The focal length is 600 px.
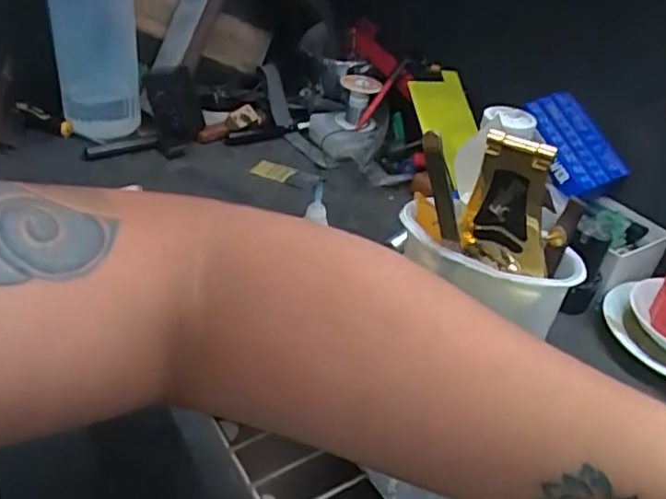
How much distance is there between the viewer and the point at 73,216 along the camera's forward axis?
25.3 cm

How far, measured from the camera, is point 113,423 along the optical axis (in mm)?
411

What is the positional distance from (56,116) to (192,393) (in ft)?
1.976

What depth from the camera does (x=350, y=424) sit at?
26.7cm

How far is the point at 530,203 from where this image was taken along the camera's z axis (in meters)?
0.431

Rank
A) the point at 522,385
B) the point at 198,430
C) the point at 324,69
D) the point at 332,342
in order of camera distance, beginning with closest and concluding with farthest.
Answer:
the point at 522,385, the point at 332,342, the point at 198,430, the point at 324,69

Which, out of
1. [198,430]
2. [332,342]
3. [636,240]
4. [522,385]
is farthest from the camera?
[636,240]

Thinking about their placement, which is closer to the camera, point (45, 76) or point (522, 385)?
point (522, 385)

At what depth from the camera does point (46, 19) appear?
71.2 cm

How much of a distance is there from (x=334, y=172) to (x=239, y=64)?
261mm

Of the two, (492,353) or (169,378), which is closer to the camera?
(492,353)

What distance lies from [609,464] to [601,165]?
1.452ft

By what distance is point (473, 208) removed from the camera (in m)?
0.465

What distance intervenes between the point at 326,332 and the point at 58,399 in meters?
0.111

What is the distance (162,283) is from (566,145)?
1.576ft

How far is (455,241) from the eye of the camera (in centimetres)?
44.4

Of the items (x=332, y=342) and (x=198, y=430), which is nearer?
(x=332, y=342)

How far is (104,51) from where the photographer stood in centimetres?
73.2

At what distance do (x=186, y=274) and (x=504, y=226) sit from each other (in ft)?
0.849

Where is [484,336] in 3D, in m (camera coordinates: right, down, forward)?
(0.062, 0.035, 0.242)

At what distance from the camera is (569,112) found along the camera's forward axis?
2.013 feet

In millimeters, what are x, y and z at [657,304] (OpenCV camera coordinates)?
(290, 49, 530)

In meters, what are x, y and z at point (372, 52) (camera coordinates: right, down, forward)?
(0.054, -0.267, 0.807)
